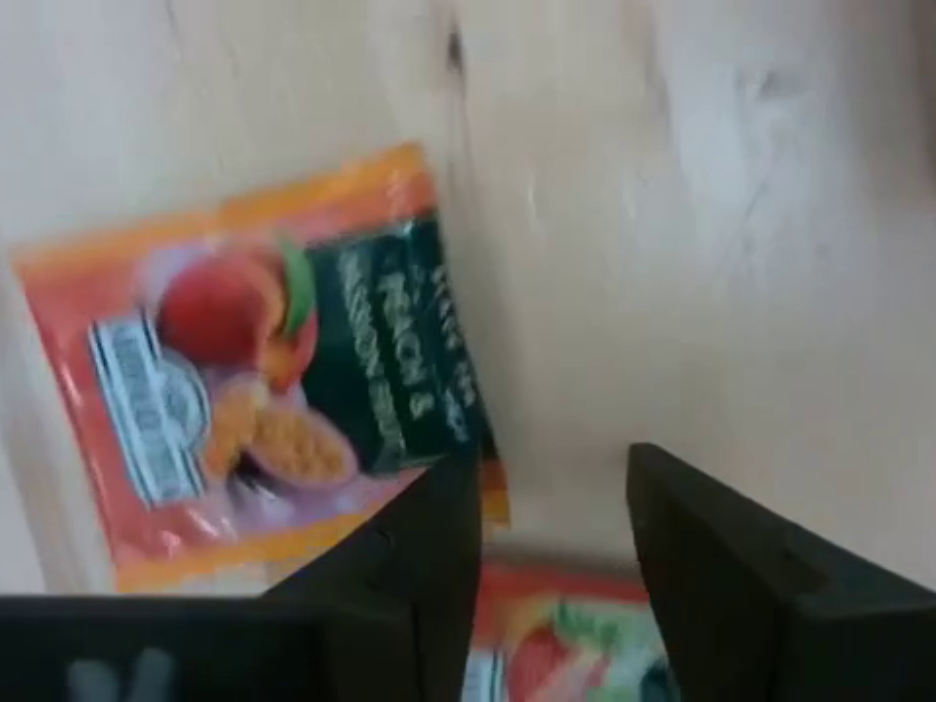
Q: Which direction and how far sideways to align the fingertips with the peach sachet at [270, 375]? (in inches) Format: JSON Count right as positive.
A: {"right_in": -2.0}
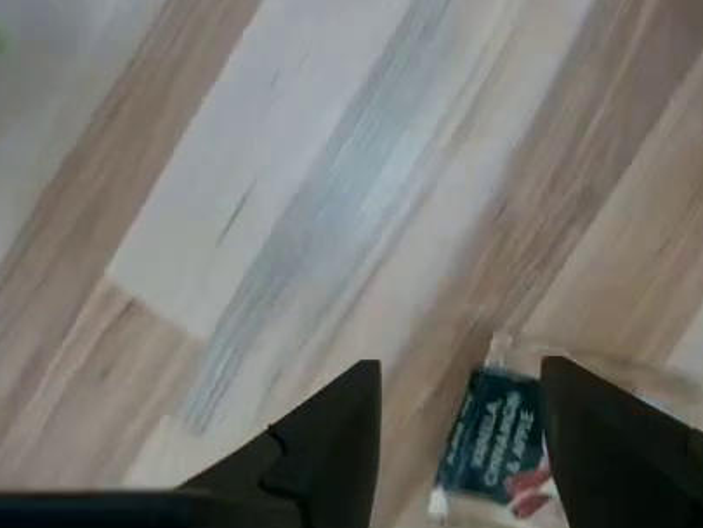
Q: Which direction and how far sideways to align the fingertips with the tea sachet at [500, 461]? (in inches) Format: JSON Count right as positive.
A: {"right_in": 0.7}
